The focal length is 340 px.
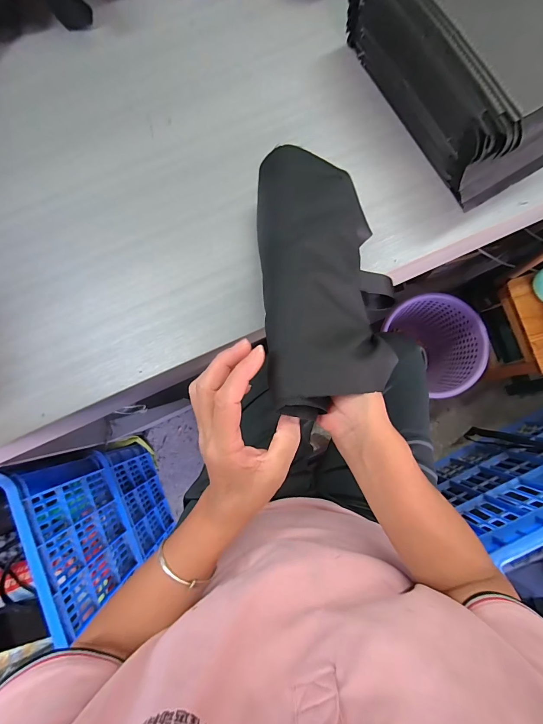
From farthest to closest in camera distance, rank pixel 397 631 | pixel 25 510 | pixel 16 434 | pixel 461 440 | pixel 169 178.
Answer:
pixel 461 440 > pixel 25 510 > pixel 169 178 > pixel 16 434 > pixel 397 631

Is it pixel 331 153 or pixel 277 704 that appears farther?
pixel 331 153

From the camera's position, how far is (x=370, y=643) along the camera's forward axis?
0.235m

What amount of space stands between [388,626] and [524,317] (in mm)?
745

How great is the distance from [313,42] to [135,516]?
1.032m

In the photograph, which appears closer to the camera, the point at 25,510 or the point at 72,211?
the point at 72,211

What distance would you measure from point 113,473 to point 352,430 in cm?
75.4

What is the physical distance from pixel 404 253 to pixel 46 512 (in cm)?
71.9

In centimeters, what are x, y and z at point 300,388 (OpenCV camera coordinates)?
(2.3, 2.1, 27.1)

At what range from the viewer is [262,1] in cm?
49.4

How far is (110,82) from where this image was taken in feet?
1.572

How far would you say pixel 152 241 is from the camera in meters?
0.452

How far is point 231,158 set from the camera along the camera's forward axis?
1.534ft

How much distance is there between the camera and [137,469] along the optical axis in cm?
99.9

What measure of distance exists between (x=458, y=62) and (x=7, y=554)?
1.094 m

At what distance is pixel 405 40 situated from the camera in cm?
38.3

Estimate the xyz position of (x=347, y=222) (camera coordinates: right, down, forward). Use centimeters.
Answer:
(8.0, -14.5, 35.2)

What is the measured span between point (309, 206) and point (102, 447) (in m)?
0.792

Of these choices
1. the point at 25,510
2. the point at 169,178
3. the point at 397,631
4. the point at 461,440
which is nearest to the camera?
the point at 397,631

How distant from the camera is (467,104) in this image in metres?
0.358

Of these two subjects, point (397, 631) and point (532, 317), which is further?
point (532, 317)

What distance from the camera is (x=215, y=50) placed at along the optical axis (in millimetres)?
487

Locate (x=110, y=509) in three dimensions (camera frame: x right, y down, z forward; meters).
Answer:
(-0.381, 0.349, 0.798)
